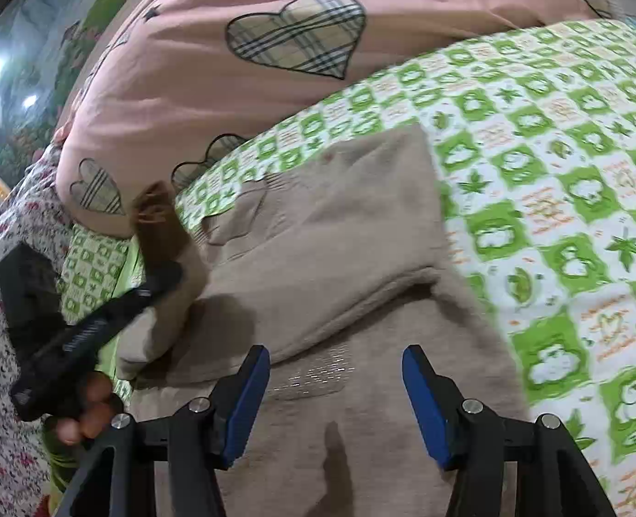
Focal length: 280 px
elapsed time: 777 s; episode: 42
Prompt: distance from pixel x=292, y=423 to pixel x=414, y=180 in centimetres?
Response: 21.4 centimetres.

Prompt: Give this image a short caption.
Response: Robot grippers folding a beige garment

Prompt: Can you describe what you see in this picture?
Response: A beige knit garment lies partly folded on a bed with a green and white patterned sheet, next to a pink pillow with plaid hearts, while black gripper fingers with blue pads reach in from the bottom and another black gripper is at the left.

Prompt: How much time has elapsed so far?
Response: 777 seconds have elapsed.

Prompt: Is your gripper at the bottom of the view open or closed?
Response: It is open.

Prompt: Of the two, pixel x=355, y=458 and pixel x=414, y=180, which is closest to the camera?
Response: Pixel x=355, y=458.

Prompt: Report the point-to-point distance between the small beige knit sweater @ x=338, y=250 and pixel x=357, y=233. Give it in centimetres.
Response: 2.2 centimetres.

